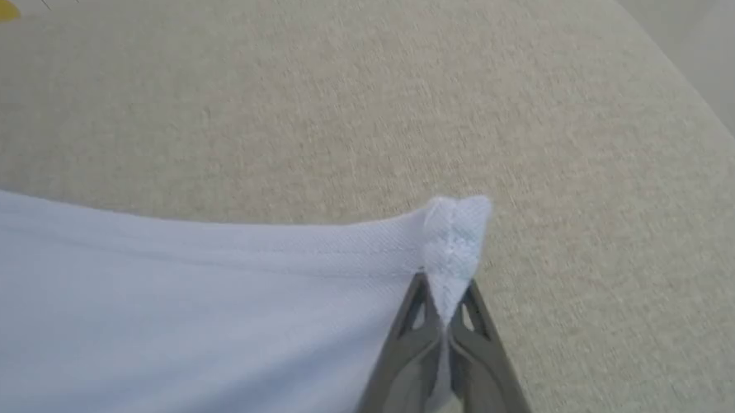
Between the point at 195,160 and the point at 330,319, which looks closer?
the point at 330,319

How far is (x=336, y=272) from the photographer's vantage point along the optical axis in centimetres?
16.3

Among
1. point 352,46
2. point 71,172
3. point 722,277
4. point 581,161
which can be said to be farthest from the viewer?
point 352,46

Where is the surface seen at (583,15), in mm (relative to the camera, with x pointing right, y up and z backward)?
(142, 127, -258)

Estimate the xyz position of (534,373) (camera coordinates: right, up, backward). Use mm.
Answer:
(61, -62, -139)

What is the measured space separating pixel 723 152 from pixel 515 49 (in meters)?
0.13

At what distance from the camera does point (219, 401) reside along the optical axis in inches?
5.85

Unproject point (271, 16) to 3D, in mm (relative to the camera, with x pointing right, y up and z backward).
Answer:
(-61, 125, -290)

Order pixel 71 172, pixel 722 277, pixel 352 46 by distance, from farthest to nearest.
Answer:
pixel 352 46 → pixel 71 172 → pixel 722 277

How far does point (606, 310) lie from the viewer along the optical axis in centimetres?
14.7

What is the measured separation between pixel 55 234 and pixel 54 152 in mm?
60

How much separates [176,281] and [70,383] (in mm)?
49

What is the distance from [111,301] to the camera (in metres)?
0.17

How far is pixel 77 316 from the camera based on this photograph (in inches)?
6.83

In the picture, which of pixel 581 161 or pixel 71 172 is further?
pixel 71 172

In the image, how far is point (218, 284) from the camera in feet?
0.56

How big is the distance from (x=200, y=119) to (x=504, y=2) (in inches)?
8.19

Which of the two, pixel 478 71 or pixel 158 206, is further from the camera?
pixel 478 71

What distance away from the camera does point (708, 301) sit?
0.14 m

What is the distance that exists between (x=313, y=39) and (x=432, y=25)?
3.00 inches

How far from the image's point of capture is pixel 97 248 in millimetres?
188

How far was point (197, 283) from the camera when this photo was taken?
17.4 cm

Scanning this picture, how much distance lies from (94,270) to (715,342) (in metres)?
0.25
